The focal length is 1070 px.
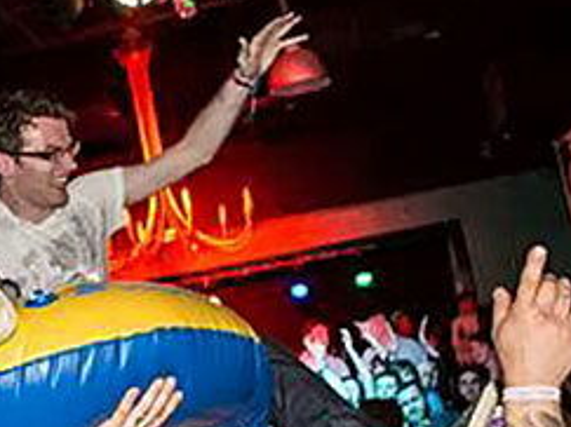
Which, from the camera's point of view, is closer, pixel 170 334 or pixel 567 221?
pixel 170 334

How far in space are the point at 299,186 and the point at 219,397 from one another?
10.7m

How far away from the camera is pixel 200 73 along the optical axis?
10.1m

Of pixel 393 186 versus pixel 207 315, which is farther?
pixel 393 186

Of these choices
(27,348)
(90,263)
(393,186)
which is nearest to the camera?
(27,348)

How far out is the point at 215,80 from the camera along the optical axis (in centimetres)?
1021

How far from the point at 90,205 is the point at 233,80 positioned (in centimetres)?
52

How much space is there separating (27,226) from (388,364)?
4.05m

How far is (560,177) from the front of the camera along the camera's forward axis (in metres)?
12.6

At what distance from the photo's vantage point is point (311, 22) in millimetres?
9722

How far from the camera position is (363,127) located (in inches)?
490

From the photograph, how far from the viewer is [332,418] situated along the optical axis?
237 cm

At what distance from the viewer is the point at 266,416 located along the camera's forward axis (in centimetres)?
216

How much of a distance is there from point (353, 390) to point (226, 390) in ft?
19.0

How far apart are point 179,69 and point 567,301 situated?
341 inches

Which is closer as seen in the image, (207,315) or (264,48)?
(207,315)

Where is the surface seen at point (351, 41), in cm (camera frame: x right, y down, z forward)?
(57, -153, 979)

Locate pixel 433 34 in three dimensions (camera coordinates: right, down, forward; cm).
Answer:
(127, -156, 965)

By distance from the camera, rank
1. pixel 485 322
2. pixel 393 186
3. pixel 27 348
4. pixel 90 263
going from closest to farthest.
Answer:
pixel 27 348 < pixel 90 263 < pixel 485 322 < pixel 393 186

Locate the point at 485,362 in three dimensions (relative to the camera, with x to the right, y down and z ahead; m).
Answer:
(1.16, 0.88, 6.40)

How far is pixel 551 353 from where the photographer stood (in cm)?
148

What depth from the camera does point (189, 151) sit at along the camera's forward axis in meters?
2.87

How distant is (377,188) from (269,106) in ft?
8.15
